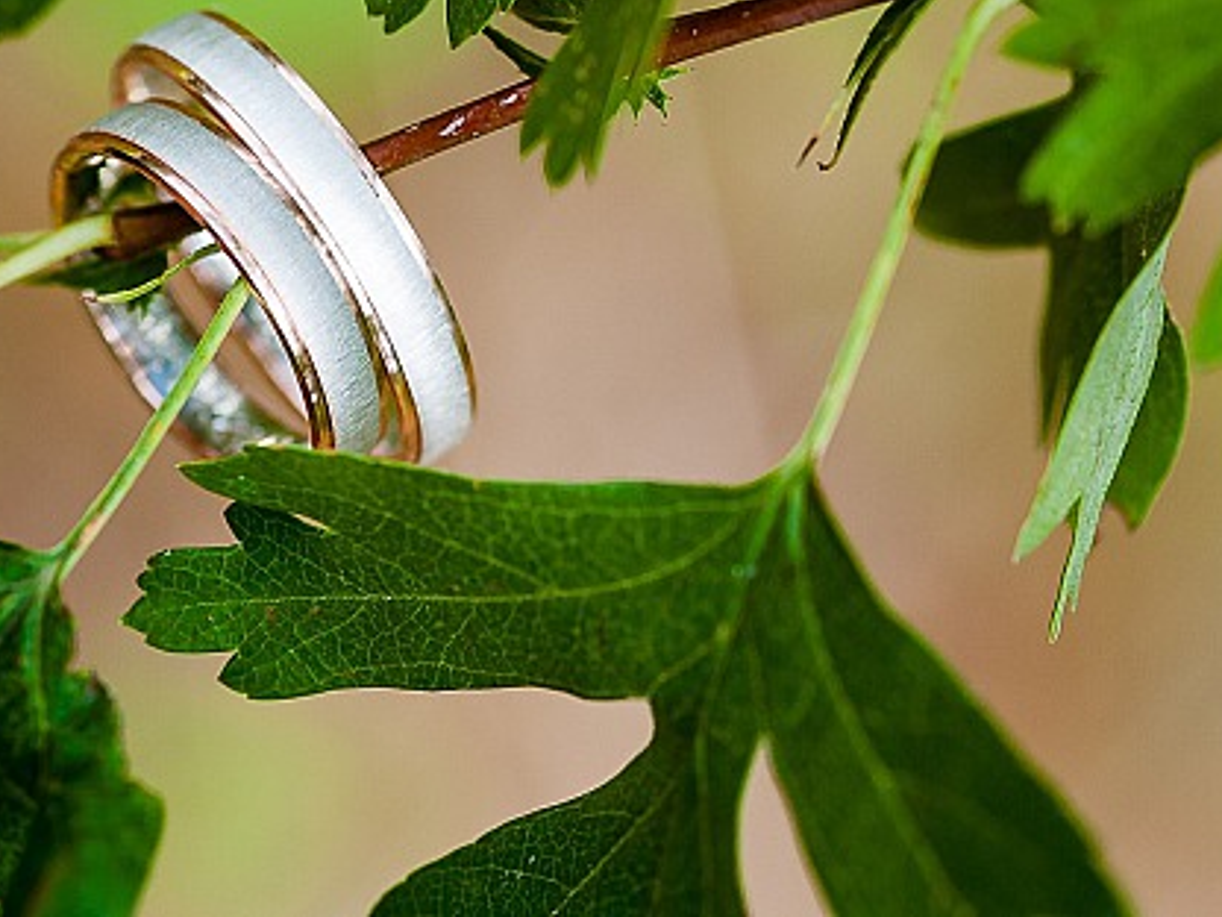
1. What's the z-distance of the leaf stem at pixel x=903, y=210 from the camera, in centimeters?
Approximately 12.0cm.
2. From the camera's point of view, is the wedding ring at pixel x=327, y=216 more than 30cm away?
No.
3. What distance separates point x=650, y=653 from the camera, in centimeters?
Maybe 12.5cm.
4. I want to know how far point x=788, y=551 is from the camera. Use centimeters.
Point x=788, y=551 sits about 12.4cm away.
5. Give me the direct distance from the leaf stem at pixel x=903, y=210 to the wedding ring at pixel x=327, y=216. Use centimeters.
Around 3.0cm.
